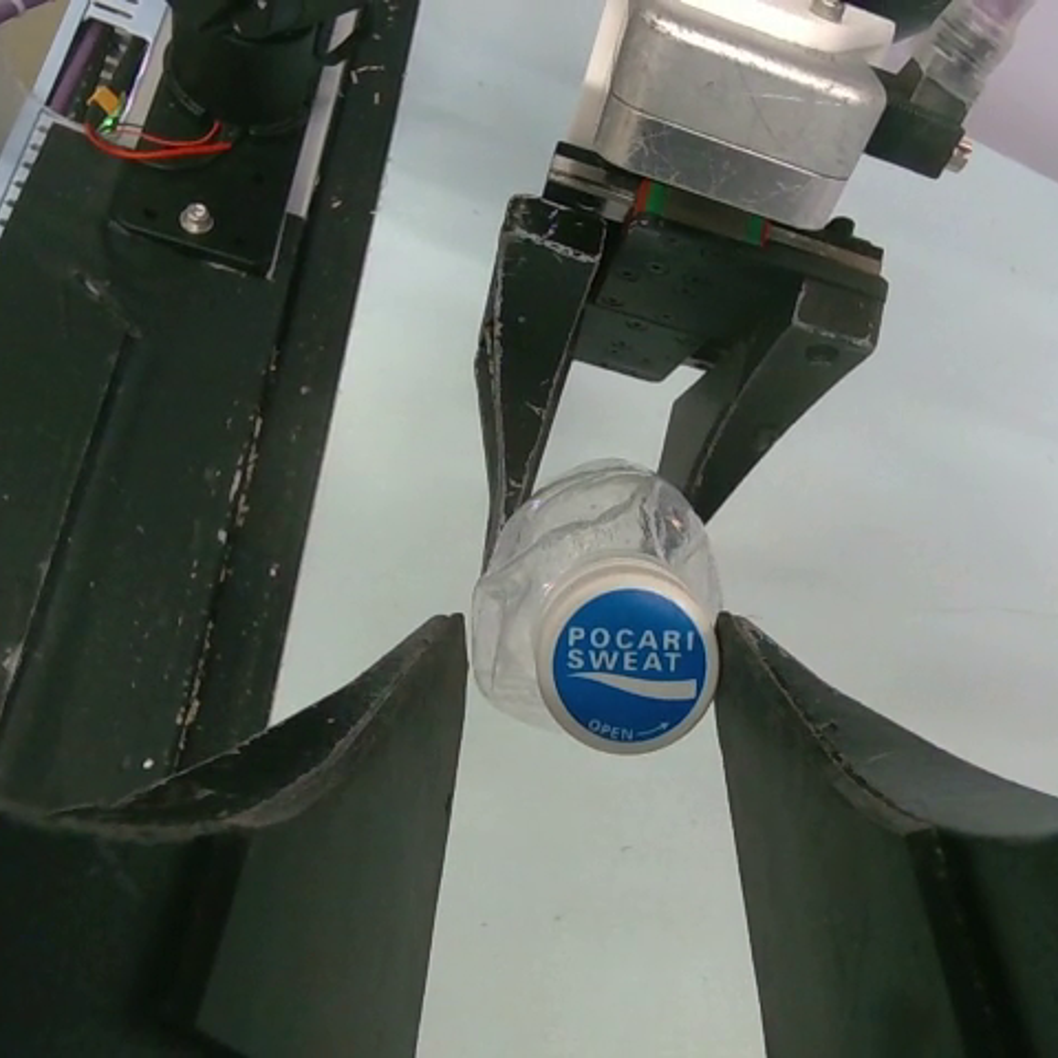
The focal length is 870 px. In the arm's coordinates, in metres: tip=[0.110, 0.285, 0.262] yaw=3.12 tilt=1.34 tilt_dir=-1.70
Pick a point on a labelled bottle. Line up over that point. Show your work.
Labelled bottle: pixel (596, 600)
Where the gripper would land: (586, 631)
Gap right in the picture ~ -0.003 m
Gap up in the picture ~ 0.002 m
Picture right, in the arm's axes = (cos(yaw), sin(yaw)) = (cos(3.12), sin(3.12)) = (-1.000, 0.022)
Picture up, in the arm's axes = (-sin(yaw), cos(yaw)) = (-0.022, -1.000)
Move = gap right * picture right + gap up * picture up = -0.003 * (-1.000, 0.022) + 0.002 * (-0.022, -1.000) = (0.003, -0.002) m
Goal = tip + move = (0.110, 0.285) + (0.003, -0.002) = (0.113, 0.283) m
Distance to move = sqrt(0.003**2 + (-0.002)**2) = 0.004 m
Lined up before the move (within 0.02 m)? 0.004 < 0.02, so yes
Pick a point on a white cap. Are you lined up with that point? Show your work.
White cap: pixel (624, 640)
Where the gripper would land: (586, 631)
Gap right in the picture ~ 0.002 m
Gap up in the picture ~ -0.004 m
Picture right, in the arm's axes = (cos(yaw), sin(yaw)) = (cos(3.12), sin(3.12)) = (-1.000, 0.022)
Picture up, in the arm's axes = (-sin(yaw), cos(yaw)) = (-0.022, -1.000)
Move = gap right * picture right + gap up * picture up = 0.002 * (-1.000, 0.022) + (-0.004) * (-0.022, -1.000) = (-0.002, 0.004) m
Goal = tip + move = (0.110, 0.285) + (-0.002, 0.004) = (0.108, 0.289) m
Distance to move = sqrt((-0.002)**2 + 0.004**2) = 0.004 m
Lined up (within 0.02 m)? 0.004 < 0.02, so yes
